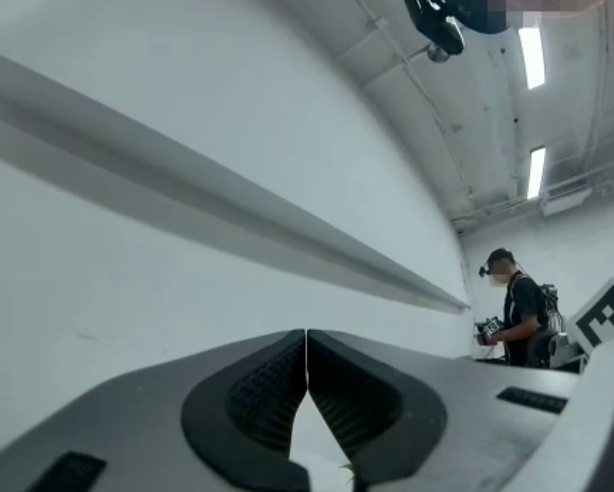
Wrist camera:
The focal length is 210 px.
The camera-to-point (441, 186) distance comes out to 289cm.
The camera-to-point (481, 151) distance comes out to 239cm.
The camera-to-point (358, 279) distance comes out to 109cm.
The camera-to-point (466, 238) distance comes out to 411cm.
